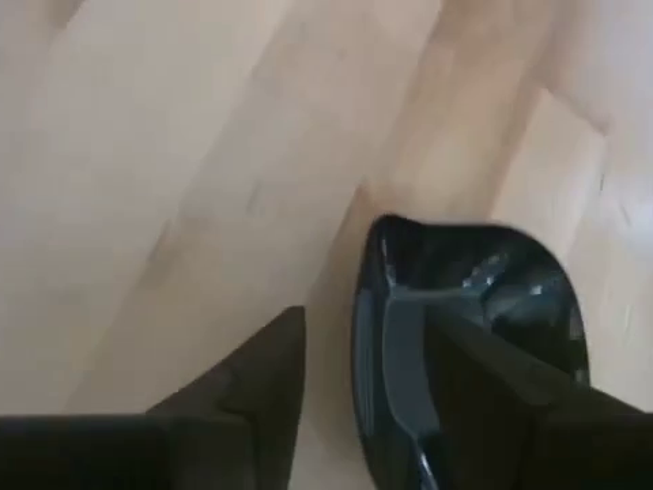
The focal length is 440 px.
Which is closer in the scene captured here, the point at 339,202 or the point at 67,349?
the point at 67,349

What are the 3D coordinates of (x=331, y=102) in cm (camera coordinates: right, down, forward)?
(0.2, -4.6, 14.2)

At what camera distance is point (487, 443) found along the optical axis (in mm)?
73

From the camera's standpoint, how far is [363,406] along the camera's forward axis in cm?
11.4

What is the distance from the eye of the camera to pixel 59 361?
11.1 cm

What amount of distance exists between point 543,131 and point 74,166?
164 millimetres

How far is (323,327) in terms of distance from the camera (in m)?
0.14

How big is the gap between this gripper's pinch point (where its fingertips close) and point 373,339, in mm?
10

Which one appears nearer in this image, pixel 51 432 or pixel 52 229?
pixel 51 432

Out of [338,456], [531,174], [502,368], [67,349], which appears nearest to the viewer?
[502,368]

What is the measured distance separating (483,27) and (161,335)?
156 mm

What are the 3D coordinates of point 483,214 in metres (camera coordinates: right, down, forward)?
(0.057, -0.011, 0.161)

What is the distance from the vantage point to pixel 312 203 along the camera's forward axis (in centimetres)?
13.8

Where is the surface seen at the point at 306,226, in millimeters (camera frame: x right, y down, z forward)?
(-6, -6, 137)

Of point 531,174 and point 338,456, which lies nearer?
point 338,456

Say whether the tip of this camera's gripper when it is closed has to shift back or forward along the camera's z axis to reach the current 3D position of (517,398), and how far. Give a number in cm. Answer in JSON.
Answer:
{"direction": "back", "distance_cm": 4.5}

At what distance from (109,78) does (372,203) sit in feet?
0.28

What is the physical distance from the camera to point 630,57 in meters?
0.20

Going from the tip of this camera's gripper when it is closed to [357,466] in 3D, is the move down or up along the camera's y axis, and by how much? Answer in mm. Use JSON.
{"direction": "down", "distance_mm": 50}

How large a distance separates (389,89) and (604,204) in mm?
107

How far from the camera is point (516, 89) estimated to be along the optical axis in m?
0.17

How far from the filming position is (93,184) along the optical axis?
116mm

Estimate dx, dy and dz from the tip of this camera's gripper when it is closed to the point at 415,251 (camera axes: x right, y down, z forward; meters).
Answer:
(0.014, -0.018, 0.015)

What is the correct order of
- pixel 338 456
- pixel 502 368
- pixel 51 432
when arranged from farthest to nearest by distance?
pixel 338 456, pixel 502 368, pixel 51 432

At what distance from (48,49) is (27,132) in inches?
0.89

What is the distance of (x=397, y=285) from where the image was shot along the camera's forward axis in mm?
121
